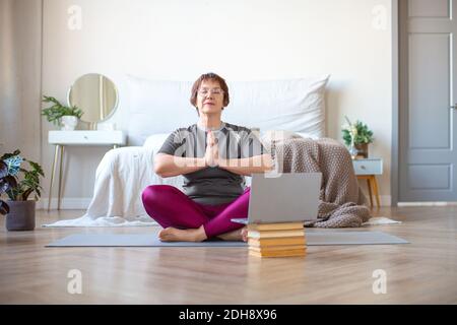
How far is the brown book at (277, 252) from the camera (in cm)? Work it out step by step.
Opposite edges: (249, 253), (305, 253)
Physical span ≈ 22.5 cm
Apparent span = 305 - 249 = 56 px
Focal length ≈ 600 px
Distance = focal length * physical span / apparent span = 600 * 22.5 / 56 = 241.1 cm
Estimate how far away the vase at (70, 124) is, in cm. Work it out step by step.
Opposite edges: (60, 122), (78, 122)
Physical span ≈ 17.4 cm
Apparent span = 78 - 60 = 18 px
Distance = focal length * physical span / apparent span = 600 * 17.4 / 18 = 580.0 cm
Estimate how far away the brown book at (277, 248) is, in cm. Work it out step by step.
Opposite edges: (248, 248), (306, 247)
Physical span ≈ 22.8 cm
Apparent span = sqrt((306 - 248)^2 + (248 - 247)^2) = 58 px
Distance = focal length * physical span / apparent span = 600 * 22.8 / 58 = 235.9 cm
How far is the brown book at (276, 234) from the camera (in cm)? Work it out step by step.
Opposite edges: (247, 235), (304, 233)
Physical span ≈ 22.9 cm
Apparent span = sqrt((304 - 247)^2 + (235 - 233)^2) = 57 px
Distance = focal length * physical span / apparent span = 600 * 22.9 / 57 = 241.1 cm
